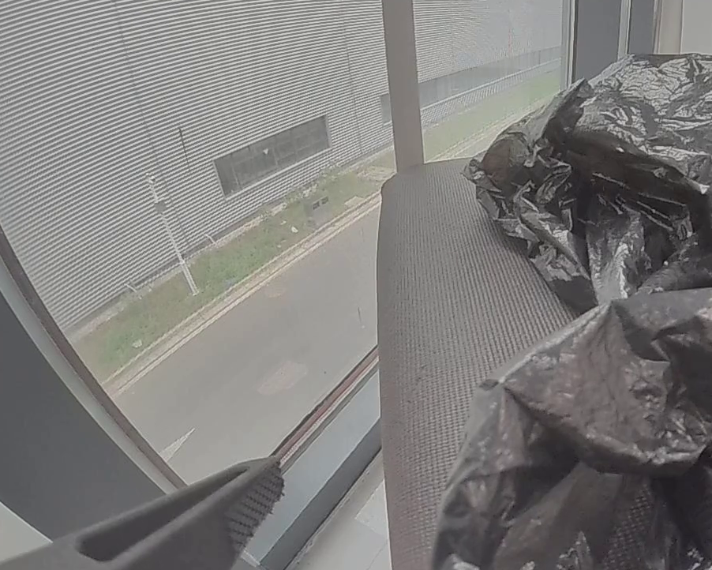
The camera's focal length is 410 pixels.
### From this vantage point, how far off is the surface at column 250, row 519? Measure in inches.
approx. 3.7 inches

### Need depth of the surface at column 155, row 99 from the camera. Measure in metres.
approx. 0.329 metres

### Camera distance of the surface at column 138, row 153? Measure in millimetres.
approx. 335 millimetres

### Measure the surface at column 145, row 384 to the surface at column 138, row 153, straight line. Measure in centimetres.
approx. 21.7 centimetres

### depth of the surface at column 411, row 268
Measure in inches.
approx. 8.1 inches

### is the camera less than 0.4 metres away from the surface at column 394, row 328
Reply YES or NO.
YES

